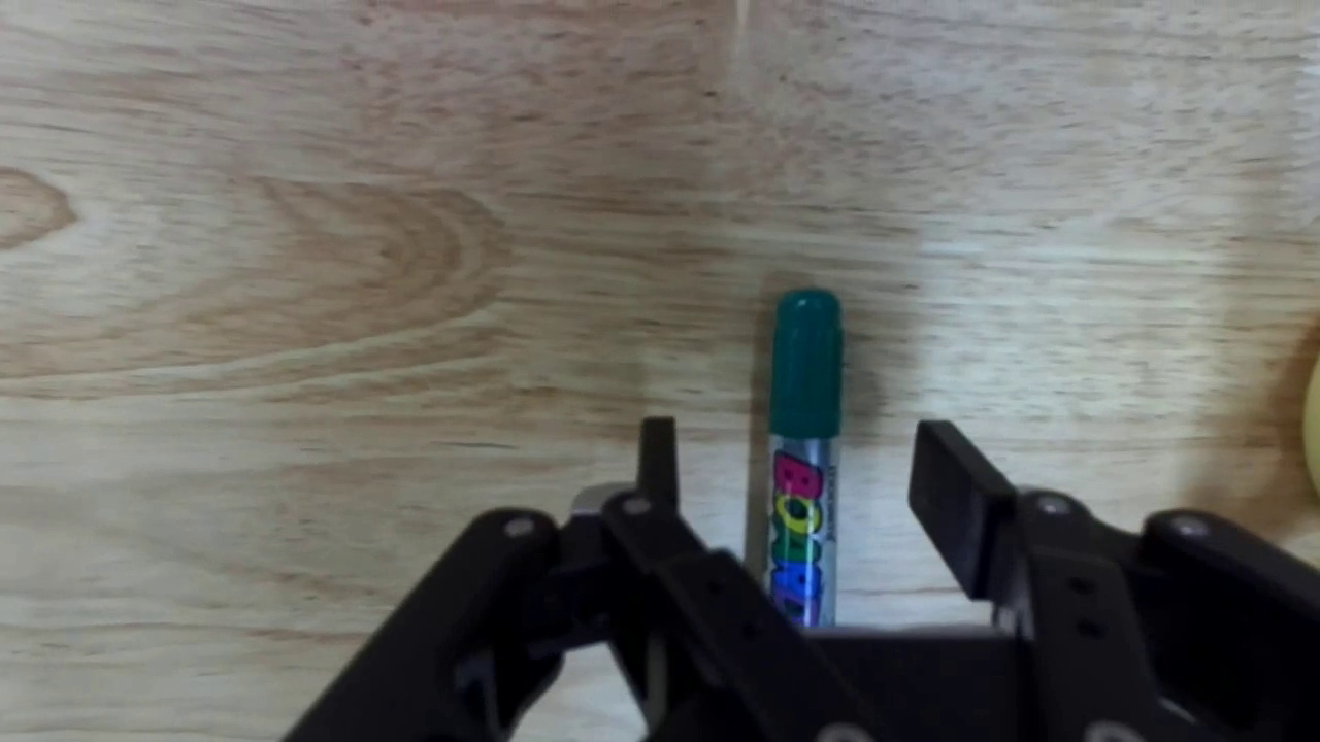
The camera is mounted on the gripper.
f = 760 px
**Question:** Whats the length of the rounded green cap at (809, 315)
(Unit: inches)
**Answer:** 1.3

**Question:** i need the depth for the rounded green cap at (809, 315)
(Unit: inches)
**Answer:** 6.8

**Question:** Measure the width of the rounded green cap at (809, 315) from the image. (Unit: inches)
**Answer:** 0.6

